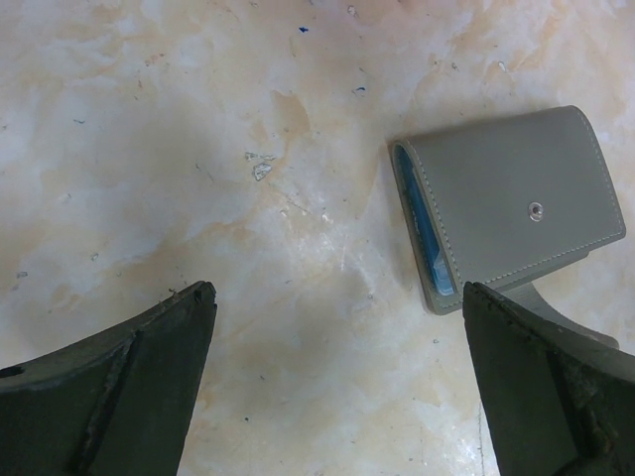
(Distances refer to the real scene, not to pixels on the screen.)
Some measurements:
distance from the spot at pixel (33, 241) to the spot at pixel (374, 82)?
Answer:
0.147 meters.
What's the range from the camera to the spot at pixel (114, 287)?
Answer:
0.155 meters.
Judging by depth only, is the spot at pixel (374, 82) nearer to the viewer than the spot at pixel (33, 241)? Return a boolean.
Answer:
False
Tell me the distance between the spot at pixel (555, 246) and the spot at pixel (513, 177).
Answer:
0.036 meters.
Between the spot at pixel (114, 287) and the spot at pixel (324, 42), what's the distance?
Answer:
0.130 meters.
Check whether the distance from the camera to the spot at pixel (513, 177) is below 0.1 meters. Return a boolean.
Answer:
False
please estimate depth for the spot at pixel (324, 42)
Answer:
0.184 meters.
